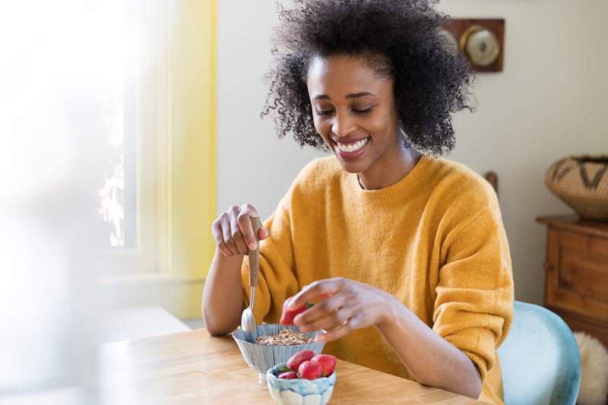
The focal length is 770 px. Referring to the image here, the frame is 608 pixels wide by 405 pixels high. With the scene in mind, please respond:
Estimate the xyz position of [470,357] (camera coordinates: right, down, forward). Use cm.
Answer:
(25, 24, 118)

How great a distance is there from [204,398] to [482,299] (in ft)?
1.49

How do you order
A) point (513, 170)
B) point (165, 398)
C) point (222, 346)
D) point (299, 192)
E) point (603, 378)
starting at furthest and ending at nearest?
point (513, 170) > point (603, 378) > point (299, 192) > point (222, 346) > point (165, 398)

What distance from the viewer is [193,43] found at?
0.88ft

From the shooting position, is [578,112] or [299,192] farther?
[578,112]

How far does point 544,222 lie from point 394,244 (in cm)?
158

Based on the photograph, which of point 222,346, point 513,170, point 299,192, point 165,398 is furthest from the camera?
point 513,170

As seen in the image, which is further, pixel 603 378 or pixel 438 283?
pixel 603 378

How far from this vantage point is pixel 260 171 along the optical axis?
2410mm

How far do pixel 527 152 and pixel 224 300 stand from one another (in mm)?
1855

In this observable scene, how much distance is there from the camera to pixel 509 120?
2.86 metres

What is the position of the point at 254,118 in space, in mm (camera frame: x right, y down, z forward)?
(-152, -257, 2357)

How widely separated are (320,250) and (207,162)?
4.06 ft

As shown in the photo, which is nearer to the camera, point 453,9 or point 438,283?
point 438,283

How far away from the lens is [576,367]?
129 cm

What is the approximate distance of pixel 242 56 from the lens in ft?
7.57

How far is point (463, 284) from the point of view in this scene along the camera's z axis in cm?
123

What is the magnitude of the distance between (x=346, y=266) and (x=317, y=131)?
0.28 m

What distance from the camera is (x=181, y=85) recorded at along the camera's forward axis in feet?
0.82

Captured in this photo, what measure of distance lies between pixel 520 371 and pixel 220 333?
21.4 inches

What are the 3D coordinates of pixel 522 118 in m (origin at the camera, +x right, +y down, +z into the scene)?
(0.82, -0.31, 2.89)

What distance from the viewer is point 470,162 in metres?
2.82

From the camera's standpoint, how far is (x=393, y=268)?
1.43 metres
